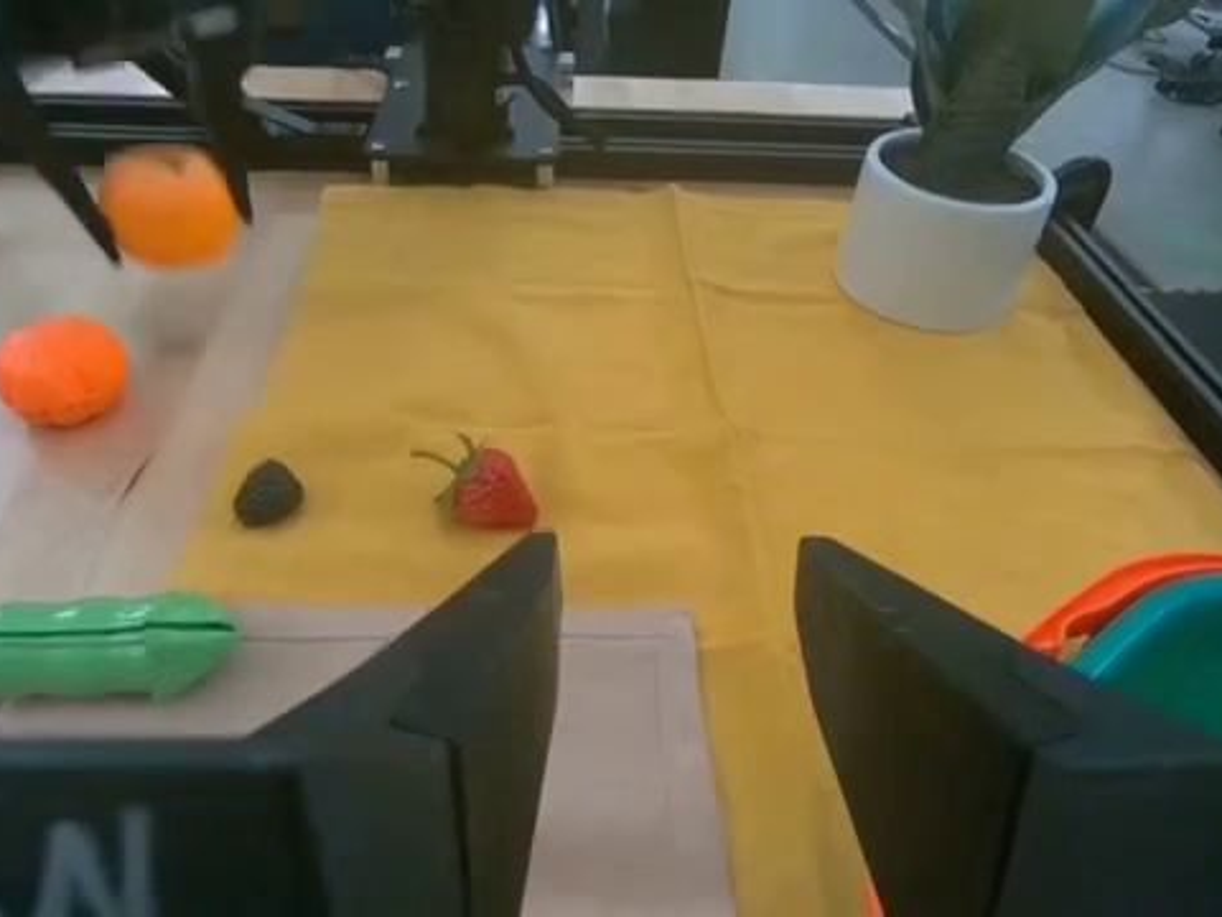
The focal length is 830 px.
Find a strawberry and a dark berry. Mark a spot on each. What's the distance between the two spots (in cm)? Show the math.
Strawberry: at (487, 485), depth ≈ 32.0 cm
Dark berry: at (268, 492), depth ≈ 32.4 cm
Offset across the image ≈ 8.6 cm
Depth offset = 32.4 - 32.0 = 0.4 cm
Straight-line distance = sqrt(offset across the image^2 + depth offset^2) = sqrt(8.6^2 + 0.4^2) = 8.6 cm
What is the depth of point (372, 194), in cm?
53.3
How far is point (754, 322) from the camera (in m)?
0.447
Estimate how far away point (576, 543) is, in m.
0.328
